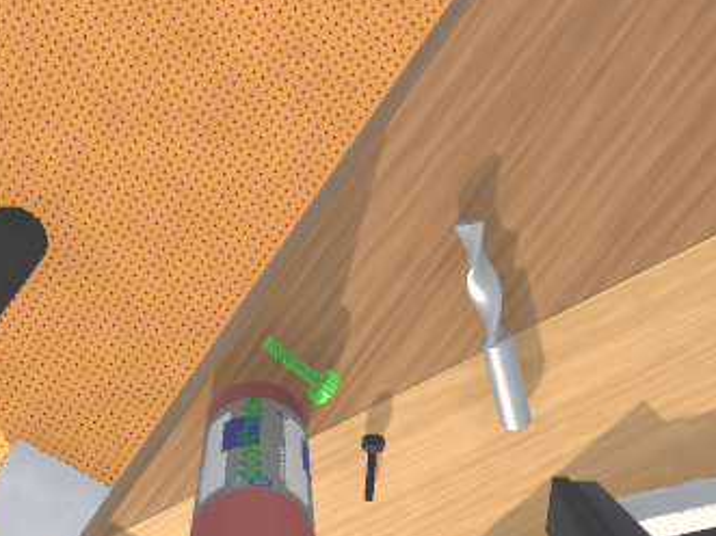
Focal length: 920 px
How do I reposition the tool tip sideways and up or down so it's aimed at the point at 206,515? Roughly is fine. Move 1 in to the left and 4 in down to align with the point at 206,515.
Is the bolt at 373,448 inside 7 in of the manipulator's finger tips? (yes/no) No
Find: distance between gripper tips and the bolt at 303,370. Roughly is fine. roughly 10 in
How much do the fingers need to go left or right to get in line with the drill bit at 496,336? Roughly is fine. About 4 in to the right, I think.
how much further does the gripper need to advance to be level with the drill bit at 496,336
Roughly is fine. 9 in or so.
